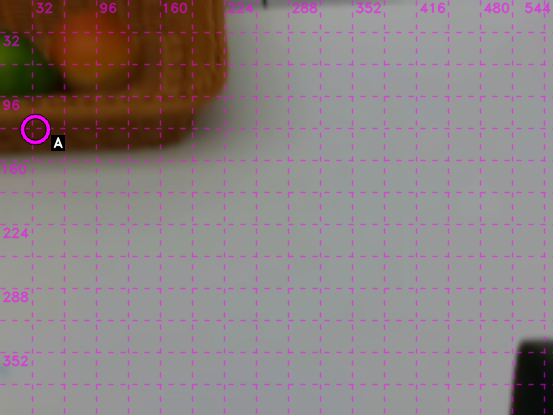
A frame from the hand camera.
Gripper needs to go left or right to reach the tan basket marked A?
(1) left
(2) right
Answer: 1
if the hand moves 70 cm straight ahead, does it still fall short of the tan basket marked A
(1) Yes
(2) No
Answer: 2
